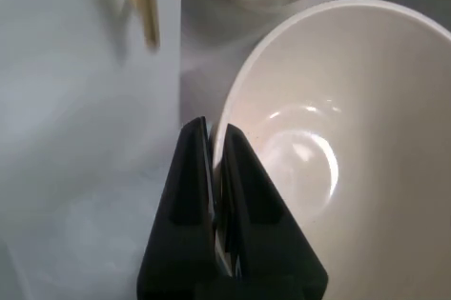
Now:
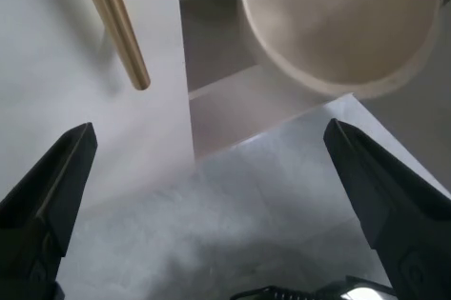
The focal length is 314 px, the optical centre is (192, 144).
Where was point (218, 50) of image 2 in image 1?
[201, 30]
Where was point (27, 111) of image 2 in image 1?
[55, 77]
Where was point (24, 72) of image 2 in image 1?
[61, 39]
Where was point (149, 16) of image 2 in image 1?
out of view
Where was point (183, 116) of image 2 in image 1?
[174, 89]
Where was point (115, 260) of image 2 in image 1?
[108, 240]
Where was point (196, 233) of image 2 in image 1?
hidden
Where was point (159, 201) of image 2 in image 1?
[146, 182]
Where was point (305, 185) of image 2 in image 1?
hidden
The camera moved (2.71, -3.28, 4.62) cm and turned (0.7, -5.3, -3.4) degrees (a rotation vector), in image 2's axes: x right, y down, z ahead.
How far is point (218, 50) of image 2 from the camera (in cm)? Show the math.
Match in image 1: (201, 30)
Lens distortion: small
Corrected for the turn = (201, 30) rotated by (-0.7, 5.3, 3.4) degrees = (237, 35)
Parallax in x = 237 - 218 = 19 px
Pixels from centre = 237 - 192 = 45 px
Depth = (focal length * move right - pixels from centre * move ahead) / parallax = (314 * 2.71 - 45 * 4.62) / 19 = (850.94 - 207.9) / 19 = 643.04 / 19 = 33.8 cm
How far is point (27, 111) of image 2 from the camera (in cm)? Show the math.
Match in image 1: (55, 77)
Lens distortion: small
Corrected for the turn = (55, 77) rotated by (-0.7, 5.3, 3.4) degrees = (92, 76)
Parallax in x = 92 - 27 = 65 px
Pixels from centre = 92 - 192 = -100 px
Depth = (focal length * move right - pixels from centre * move ahead) / parallax = (314 * 2.71 - (-100) * 4.62) / 65 = (850.94 - (-462)) / 65 = 1312.94 / 65 = 20.2 cm
